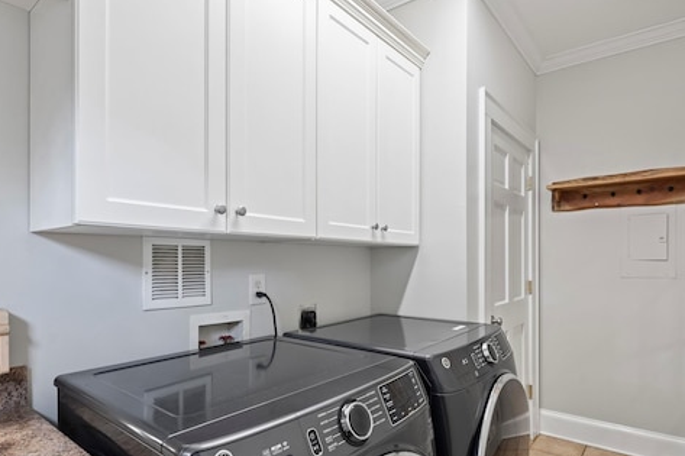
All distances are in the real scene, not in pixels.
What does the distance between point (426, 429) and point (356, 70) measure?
131 centimetres

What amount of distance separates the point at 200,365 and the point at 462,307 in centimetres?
116

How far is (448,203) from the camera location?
6.42 ft

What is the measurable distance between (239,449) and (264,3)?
1.23 metres

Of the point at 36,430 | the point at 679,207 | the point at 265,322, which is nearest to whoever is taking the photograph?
the point at 36,430

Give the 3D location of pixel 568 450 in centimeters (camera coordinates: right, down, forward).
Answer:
(144, 142, 250)

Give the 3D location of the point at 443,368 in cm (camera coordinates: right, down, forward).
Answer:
(30, 41, 118)

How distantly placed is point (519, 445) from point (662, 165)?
6.60ft

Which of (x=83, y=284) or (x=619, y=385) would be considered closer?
(x=83, y=284)

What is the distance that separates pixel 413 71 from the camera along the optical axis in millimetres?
2033

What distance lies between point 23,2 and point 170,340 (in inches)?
38.6

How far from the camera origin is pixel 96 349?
1.21 metres

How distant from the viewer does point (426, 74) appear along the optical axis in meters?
2.09

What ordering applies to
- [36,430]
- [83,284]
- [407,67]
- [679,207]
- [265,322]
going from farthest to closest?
1. [679,207]
2. [407,67]
3. [265,322]
4. [83,284]
5. [36,430]

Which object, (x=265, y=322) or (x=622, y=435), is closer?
(x=265, y=322)

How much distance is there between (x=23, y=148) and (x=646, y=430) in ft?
10.8

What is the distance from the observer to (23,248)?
1.14 m

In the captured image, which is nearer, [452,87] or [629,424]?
[452,87]

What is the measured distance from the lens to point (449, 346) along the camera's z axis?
4.30ft

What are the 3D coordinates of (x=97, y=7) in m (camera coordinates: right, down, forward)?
(-0.53, -0.47, 0.99)

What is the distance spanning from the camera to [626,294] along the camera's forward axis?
2.51 metres

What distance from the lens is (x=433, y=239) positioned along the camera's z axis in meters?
1.99

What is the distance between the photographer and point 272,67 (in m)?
1.36
